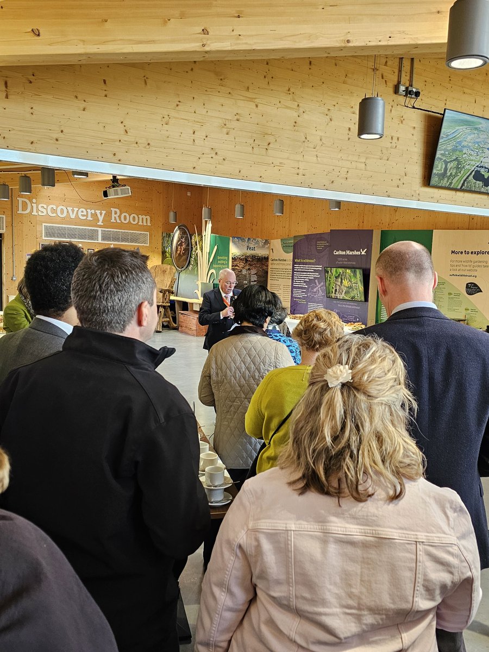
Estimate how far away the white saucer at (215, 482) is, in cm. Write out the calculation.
Endpoints: (201, 481), (232, 481)
Actual span ~ 13.6 cm
Span in the image = 232 - 201 = 31 px
Focal length ~ 500 px
Depth = focal length * actual span / span in the image = 500 * 13.6 / 31 = 219.4 cm
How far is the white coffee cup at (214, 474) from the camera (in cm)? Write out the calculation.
Endpoints: (214, 465), (214, 486)
Actual span ~ 9.0 cm
Span in the image = 486 - 465 = 21 px
Depth = focal length * actual span / span in the image = 500 * 9.0 / 21 = 214.3 cm
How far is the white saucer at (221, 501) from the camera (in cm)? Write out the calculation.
Endpoints: (209, 506), (231, 495)
Actual span ~ 10.2 cm
Span in the image = sqrt((231 - 209)**2 + (506 - 495)**2) = 25 px
Depth = focal length * actual span / span in the image = 500 * 10.2 / 25 = 204.0 cm
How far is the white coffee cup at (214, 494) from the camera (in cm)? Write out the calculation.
Endpoints: (205, 492), (224, 492)
Actual span ~ 7.9 cm
Span in the image = 224 - 205 = 19 px
Depth = focal length * actual span / span in the image = 500 * 7.9 / 19 = 207.9 cm
